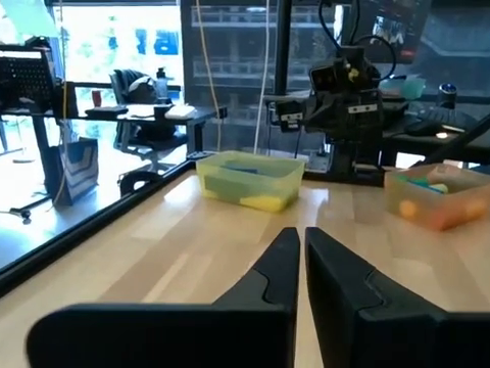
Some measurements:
Quick one: depth of the yellow tray in mm? Number only. -> 578
how long is the yellow tray
In mm, please. Number only. -> 191
